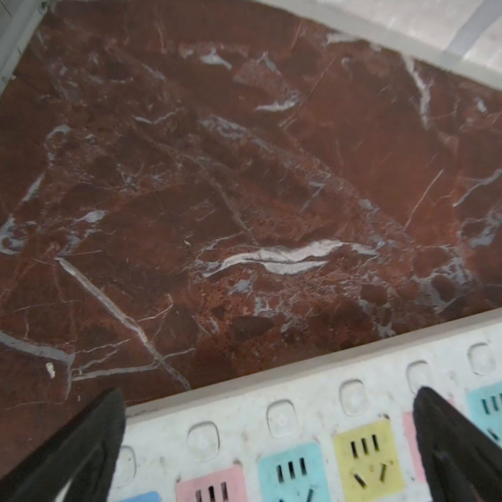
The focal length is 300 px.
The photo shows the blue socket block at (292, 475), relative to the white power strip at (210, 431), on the right.
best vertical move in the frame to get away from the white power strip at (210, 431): up
